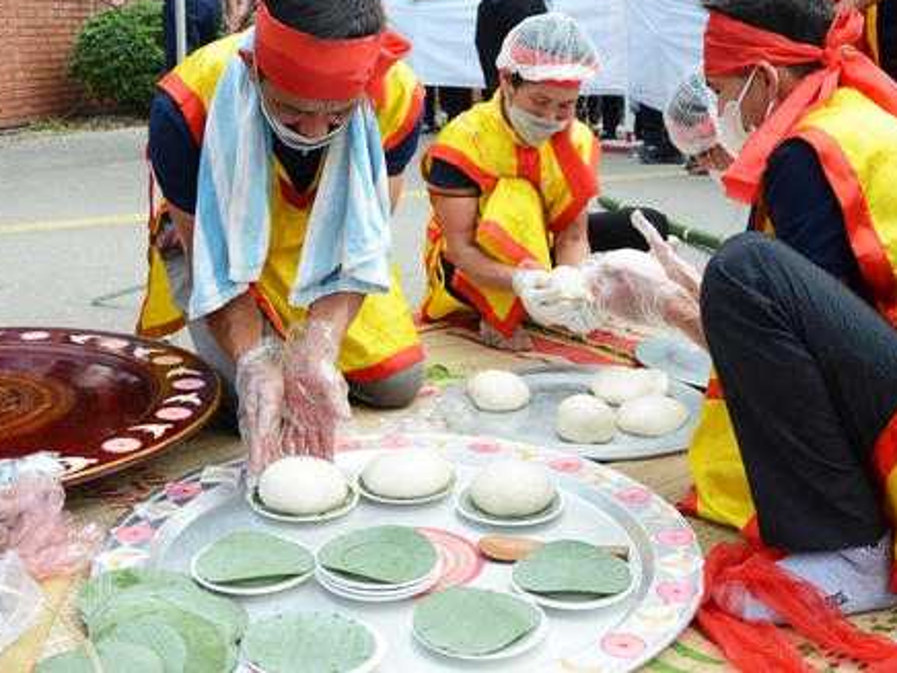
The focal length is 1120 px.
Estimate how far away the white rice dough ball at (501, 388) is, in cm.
281.8
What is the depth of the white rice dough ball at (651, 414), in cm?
268.2
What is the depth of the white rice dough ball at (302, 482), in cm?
209.4
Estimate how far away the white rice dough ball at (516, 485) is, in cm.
210.5
